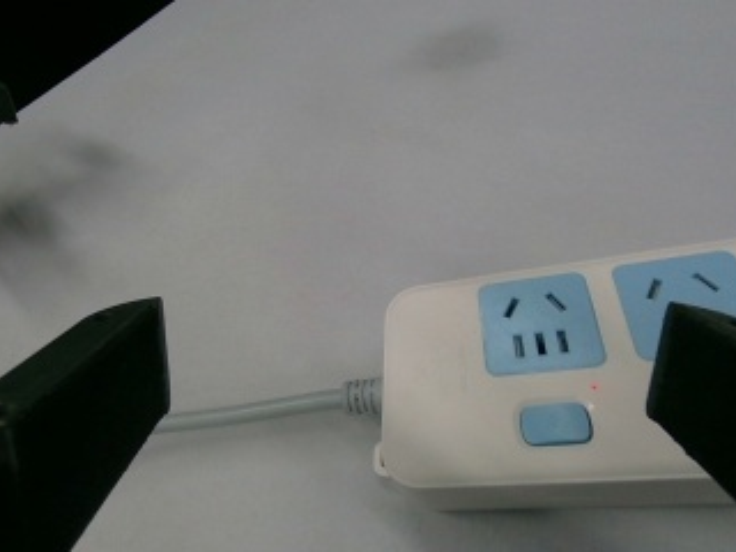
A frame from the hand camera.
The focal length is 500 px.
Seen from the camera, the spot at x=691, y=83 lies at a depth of 24 cm.
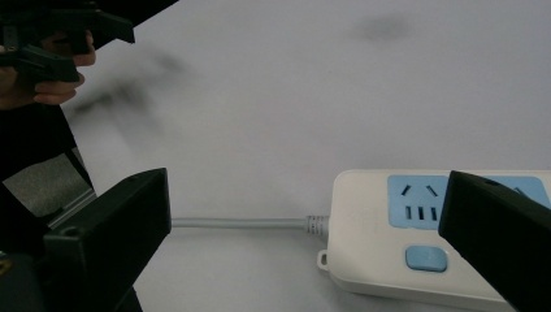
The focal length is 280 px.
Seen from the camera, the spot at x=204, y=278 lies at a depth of 20 cm.
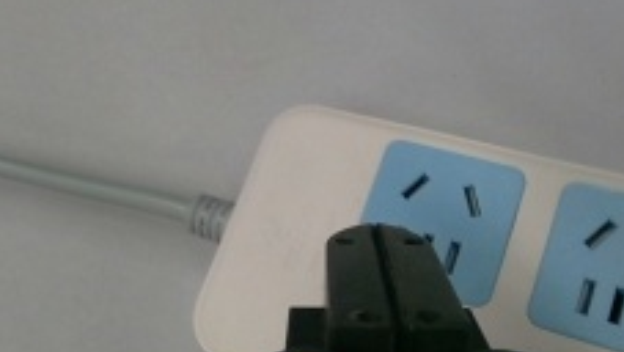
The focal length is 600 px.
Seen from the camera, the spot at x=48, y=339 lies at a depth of 19 cm.
